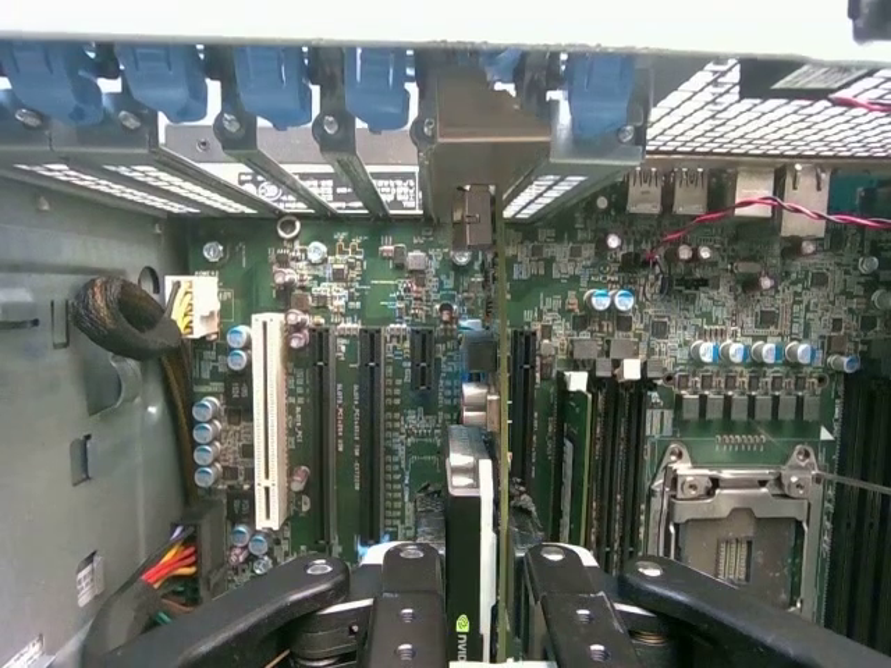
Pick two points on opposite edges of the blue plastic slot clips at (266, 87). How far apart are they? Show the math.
True span ≈ 1.3 cm
Opposite edges: (238, 91), (307, 82)
Span in pixels = √((307 − 238)² + (91 − 82)²) = 70 px
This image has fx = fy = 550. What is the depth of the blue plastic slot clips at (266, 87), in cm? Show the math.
Distance from the camera = focal length × true span ÷ span in pixels = 550 × 1.3 ÷ 70 = 10.2 cm
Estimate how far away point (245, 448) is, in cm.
22.8
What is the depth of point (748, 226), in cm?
21.8
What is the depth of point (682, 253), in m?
0.212
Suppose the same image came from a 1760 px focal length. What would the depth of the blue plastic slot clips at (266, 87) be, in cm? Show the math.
Distance from the camera = focal length × true span ÷ span in pixels = 1760 × 1.3 ÷ 70 = 32.7 cm
